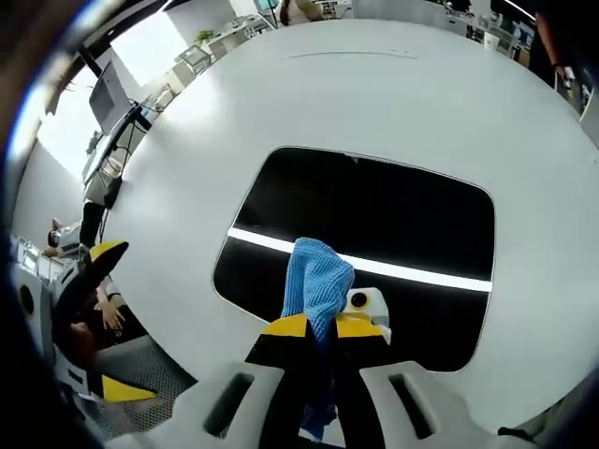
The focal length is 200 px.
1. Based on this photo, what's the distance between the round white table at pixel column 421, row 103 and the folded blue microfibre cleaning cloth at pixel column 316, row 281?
25.7 cm
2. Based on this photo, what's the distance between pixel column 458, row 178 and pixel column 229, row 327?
25.1 cm
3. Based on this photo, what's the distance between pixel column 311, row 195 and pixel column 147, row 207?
28.0 cm
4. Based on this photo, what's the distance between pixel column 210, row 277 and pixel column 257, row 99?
27.9 cm
